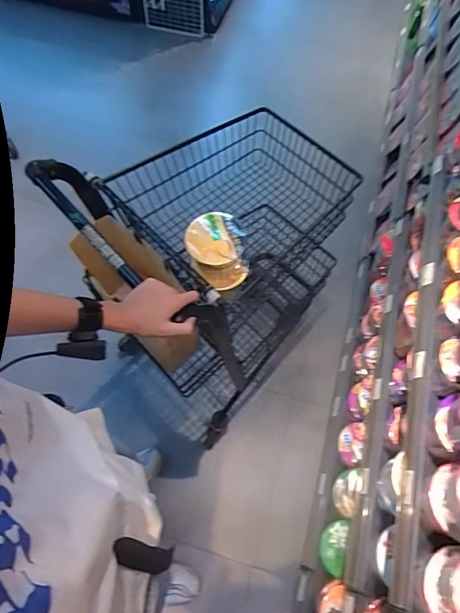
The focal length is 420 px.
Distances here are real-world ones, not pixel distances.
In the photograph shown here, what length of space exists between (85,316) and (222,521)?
113.3 centimetres

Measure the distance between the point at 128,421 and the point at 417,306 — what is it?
108.7 cm

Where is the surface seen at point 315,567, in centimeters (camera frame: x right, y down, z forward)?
(25.6, 78.7, 125.8)

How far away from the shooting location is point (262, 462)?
1.55 meters

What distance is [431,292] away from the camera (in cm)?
104.0

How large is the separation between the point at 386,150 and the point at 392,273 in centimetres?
95.7

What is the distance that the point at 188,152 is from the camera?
3.550 ft

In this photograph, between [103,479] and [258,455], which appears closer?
[103,479]

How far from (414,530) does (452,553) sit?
0.12m

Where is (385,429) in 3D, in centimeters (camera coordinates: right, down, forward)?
(42.5, 33.6, 114.3)

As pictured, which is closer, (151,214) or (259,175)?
(151,214)

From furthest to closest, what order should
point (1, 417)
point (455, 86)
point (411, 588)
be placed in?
point (455, 86) > point (411, 588) > point (1, 417)

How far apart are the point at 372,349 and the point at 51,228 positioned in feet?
5.41

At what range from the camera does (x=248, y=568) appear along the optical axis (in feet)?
4.47

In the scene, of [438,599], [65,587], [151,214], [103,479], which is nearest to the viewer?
[65,587]

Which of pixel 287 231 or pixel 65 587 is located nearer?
pixel 65 587

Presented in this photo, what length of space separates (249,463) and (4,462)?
1298mm

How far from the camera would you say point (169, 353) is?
100.2 cm

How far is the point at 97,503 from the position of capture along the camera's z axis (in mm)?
436

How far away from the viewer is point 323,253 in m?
1.50

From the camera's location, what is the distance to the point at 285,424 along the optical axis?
1599mm

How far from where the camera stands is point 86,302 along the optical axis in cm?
60.9

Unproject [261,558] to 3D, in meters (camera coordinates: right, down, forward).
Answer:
(0.104, 0.826, 1.373)
